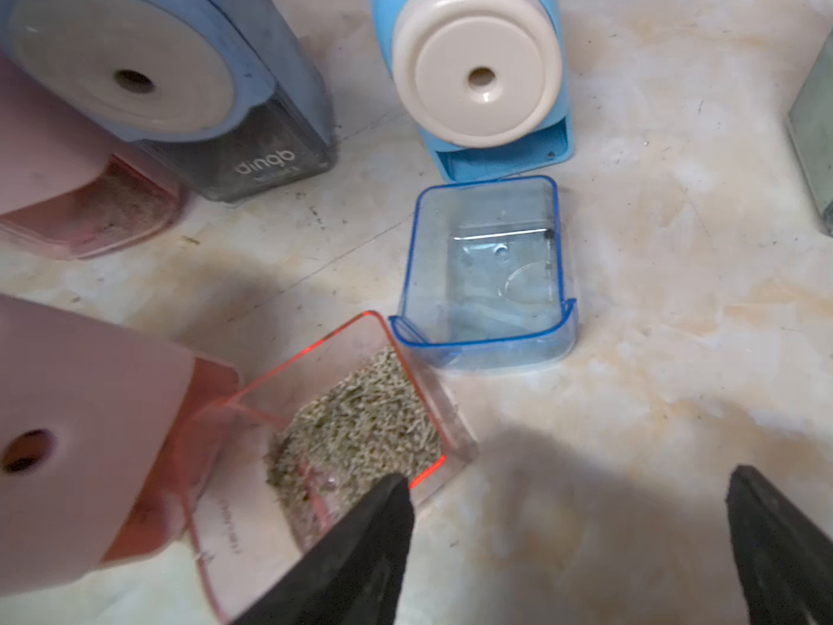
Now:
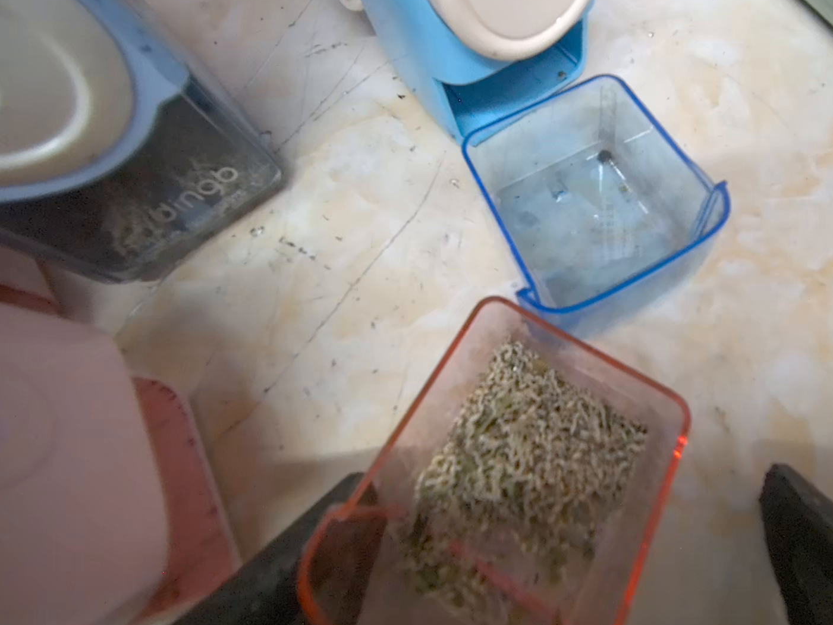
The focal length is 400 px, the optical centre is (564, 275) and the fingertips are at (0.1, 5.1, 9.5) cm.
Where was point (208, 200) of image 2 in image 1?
[273, 167]
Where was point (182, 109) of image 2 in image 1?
[265, 111]
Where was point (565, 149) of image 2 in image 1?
[521, 216]
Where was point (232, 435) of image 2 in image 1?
[226, 326]
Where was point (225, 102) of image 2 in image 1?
[303, 107]
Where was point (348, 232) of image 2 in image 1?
[352, 219]
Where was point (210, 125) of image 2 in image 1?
[281, 124]
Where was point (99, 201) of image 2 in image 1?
[216, 147]
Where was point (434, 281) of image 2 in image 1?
[386, 279]
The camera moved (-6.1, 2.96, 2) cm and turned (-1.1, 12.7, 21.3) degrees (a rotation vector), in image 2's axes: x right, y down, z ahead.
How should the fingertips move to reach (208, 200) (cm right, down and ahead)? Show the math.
Match in image 1: (273, 167)
Lens distortion: small
Without the rotation = (273, 167) rotated by (1.1, -12.7, -21.3) degrees = (80, 292)
Shift in x = 80 - 208 = -128 px
Pixels from centre = 80 - 564 = -484 px
Depth = (focal length × move right - pixels from centre × move ahead) / shift = (400 × (-6.1) - (-484) × 2) / (-128) = (-2440 - (-968)) / (-128) = -1472 / (-128) = 11.5 cm
Right of the camera ≈ -10.3 cm
Down from the camera ≈ -2.0 cm
Offset = (right, down, depth) - fingertips = (-10.3, -2.0, 11.5) - (0.1, 5.1, 9.5) = (-10.4, -7.1, 2.0) cm
Is that point where the fingertips would close? no
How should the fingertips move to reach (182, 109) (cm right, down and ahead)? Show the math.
Match in image 1: (265, 111)
Lens distortion: small
Without the rotation = (265, 111) rotated by (1.1, -12.7, -21.3) degrees = (38, 230)
Shift in x = 38 - 182 = -144 px
Pixels from centre = 38 - 564 = -526 px
Depth = (focal length × move right - pixels from centre × move ahead) / shift = (400 × (-6.1) - (-526) × 2) / (-144) = (-2440 - (-1052)) / (-144) = -1388 / (-144) = 9.6 cm
Right of the camera ≈ -9.3 cm
Down from the camera ≈ -3.8 cm
Offset = (right, down, depth) - fingertips = (-9.3, -3.8, 9.6) - (0.1, 5.1, 9.5) = (-9.4, -8.9, 0.1) cm
Is that point where the fingertips would close? no
